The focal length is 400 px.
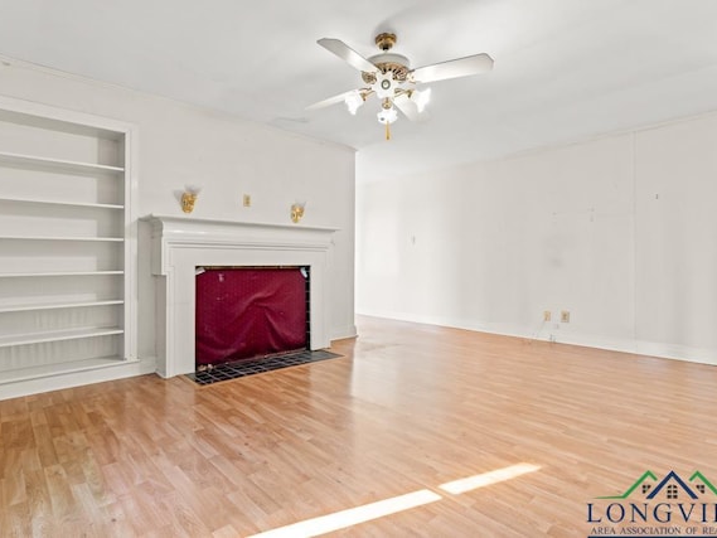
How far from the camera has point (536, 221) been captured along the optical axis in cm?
529

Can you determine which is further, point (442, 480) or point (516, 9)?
point (516, 9)

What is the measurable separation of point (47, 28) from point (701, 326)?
5.98 meters

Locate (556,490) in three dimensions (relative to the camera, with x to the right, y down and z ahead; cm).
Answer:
(85, 95, 174)

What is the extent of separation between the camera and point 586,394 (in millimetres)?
2996

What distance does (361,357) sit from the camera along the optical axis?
4180 mm

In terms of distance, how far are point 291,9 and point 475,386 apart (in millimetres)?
2912

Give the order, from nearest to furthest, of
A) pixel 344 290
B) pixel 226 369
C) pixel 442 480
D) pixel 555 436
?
pixel 442 480, pixel 555 436, pixel 226 369, pixel 344 290

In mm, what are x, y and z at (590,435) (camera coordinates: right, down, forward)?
(1309, 940, 2288)

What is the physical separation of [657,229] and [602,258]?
0.60 metres

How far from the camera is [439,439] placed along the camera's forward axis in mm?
2238

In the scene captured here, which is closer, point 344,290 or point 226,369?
point 226,369

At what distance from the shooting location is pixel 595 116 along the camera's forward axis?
4101mm

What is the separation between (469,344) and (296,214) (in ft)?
8.39

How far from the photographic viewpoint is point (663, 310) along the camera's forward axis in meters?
4.26

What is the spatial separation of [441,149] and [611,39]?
270 centimetres

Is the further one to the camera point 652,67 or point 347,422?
point 652,67

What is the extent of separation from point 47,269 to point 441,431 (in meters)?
3.19

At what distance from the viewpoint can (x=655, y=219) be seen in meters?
4.32

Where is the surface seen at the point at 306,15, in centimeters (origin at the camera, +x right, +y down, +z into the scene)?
(-31, -152, 242)

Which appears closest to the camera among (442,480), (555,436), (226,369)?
(442,480)

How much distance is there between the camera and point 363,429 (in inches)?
93.4

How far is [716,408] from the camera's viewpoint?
107 inches
